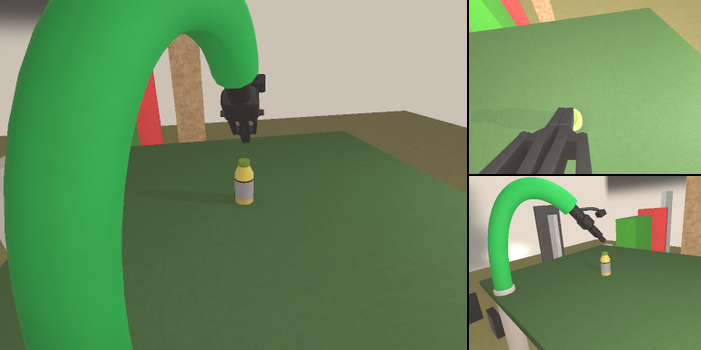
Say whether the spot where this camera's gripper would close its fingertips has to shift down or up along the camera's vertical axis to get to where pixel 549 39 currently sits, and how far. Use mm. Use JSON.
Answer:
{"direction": "up", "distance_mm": 252}

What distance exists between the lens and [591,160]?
0.228 meters

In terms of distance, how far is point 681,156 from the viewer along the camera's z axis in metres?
0.234

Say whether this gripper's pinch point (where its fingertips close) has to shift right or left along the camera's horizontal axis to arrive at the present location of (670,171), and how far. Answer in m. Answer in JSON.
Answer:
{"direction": "right", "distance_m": 0.233}

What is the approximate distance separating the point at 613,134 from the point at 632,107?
10.6 centimetres

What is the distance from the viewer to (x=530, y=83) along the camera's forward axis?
1.044 feet

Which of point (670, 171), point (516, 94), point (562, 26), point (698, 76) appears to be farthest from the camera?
point (562, 26)

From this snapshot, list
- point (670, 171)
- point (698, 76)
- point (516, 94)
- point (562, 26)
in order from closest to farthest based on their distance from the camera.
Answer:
point (670, 171), point (516, 94), point (698, 76), point (562, 26)

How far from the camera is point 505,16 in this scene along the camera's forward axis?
105.5 cm

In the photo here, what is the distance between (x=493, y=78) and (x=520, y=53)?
0.440 ft

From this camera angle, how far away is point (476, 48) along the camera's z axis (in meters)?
0.387

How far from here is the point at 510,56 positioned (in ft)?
1.221

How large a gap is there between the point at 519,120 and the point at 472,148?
12.1 cm

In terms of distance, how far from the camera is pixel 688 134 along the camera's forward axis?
0.843 ft

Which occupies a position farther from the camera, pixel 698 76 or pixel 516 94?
pixel 698 76

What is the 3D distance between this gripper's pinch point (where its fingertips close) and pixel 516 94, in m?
0.280

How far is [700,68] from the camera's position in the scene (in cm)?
36.0

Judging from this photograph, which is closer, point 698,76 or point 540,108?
point 540,108

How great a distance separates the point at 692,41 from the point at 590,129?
2.874 metres

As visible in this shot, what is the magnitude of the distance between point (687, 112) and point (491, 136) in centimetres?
58.3

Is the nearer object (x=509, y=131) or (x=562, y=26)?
(x=509, y=131)

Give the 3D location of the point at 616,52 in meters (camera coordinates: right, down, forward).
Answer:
(0.136, -0.148, 0.389)

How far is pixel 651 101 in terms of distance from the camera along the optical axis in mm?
297

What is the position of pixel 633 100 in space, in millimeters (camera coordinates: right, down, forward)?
(160, 46, 297)

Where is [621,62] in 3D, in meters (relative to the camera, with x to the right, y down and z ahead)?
(0.150, -0.100, 0.366)

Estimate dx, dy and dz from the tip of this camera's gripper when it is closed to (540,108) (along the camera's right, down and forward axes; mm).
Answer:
(-117, 33, 171)

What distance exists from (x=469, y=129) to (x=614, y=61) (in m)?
0.511
